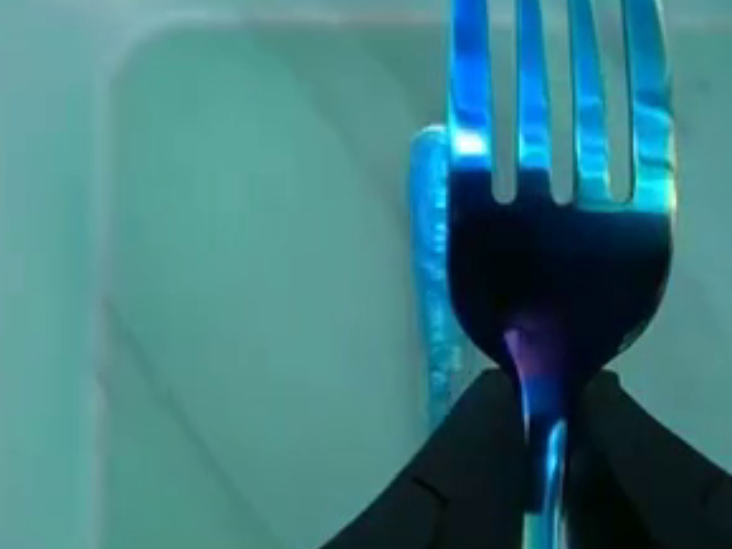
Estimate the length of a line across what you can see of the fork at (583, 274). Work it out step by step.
Physical size ~ 2.8 cm
Edges: (449, 274), (667, 274)
Apparent size = 667 - 449 = 218 px
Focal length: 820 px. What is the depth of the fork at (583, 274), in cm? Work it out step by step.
Depth = focal length * physical size / apparent size = 820 * 2.8 / 218 = 10.5 cm
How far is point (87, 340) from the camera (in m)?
0.17
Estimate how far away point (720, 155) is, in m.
0.19
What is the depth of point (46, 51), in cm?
18.5
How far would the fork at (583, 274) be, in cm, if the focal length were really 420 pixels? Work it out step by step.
Depth = focal length * physical size / apparent size = 420 * 2.8 / 218 = 5.4 cm
